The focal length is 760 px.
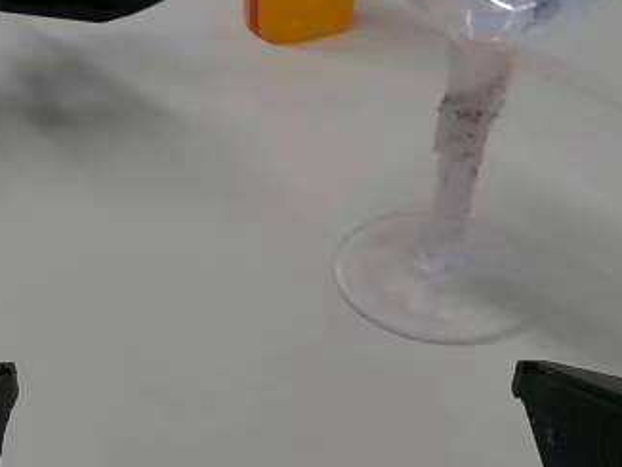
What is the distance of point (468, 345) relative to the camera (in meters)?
0.24

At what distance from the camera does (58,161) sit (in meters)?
0.32

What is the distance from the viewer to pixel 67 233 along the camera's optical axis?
0.28 m

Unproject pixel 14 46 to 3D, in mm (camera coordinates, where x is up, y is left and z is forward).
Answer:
(109, 172, 427)

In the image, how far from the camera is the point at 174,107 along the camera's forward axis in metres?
0.37

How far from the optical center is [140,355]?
8.89 inches

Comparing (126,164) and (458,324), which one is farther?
(126,164)

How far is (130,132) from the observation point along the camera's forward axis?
0.34m

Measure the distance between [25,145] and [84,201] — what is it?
0.191 ft

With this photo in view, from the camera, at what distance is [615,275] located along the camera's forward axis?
267mm

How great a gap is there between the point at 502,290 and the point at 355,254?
0.05 meters

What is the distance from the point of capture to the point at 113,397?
210 mm

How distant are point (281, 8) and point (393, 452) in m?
0.28

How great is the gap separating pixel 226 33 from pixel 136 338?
0.26 meters

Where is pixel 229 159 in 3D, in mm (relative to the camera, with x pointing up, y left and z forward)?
(32, 35, 326)

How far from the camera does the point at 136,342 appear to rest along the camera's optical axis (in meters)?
0.23

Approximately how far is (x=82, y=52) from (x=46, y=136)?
10.3 centimetres

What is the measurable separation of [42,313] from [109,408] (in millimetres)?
51

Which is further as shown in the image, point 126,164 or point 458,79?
point 126,164

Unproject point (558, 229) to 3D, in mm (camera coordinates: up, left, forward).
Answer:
(1, -88, 289)
